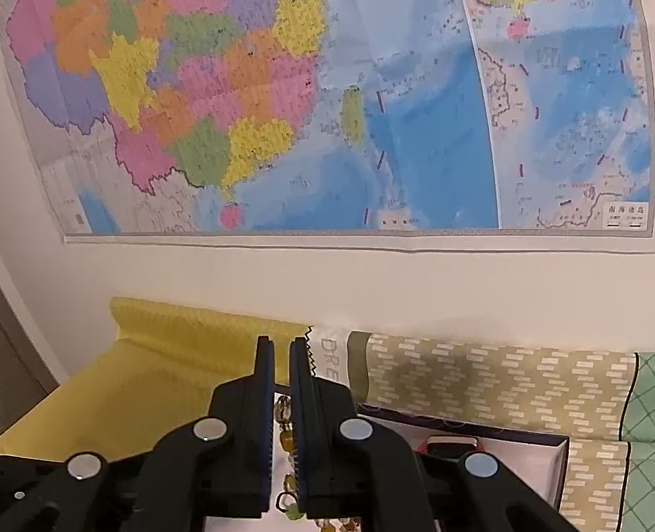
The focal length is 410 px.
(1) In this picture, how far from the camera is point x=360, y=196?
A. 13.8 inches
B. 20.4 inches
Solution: A. 13.8 inches
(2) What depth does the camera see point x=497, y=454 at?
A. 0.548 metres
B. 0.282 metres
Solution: B. 0.282 metres
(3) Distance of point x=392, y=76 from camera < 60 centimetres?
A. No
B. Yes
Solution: B. Yes
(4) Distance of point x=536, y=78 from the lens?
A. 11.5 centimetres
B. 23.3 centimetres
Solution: B. 23.3 centimetres
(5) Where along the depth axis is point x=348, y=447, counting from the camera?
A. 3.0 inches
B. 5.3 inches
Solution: A. 3.0 inches
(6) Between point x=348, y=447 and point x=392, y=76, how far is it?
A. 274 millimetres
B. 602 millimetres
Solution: A. 274 millimetres
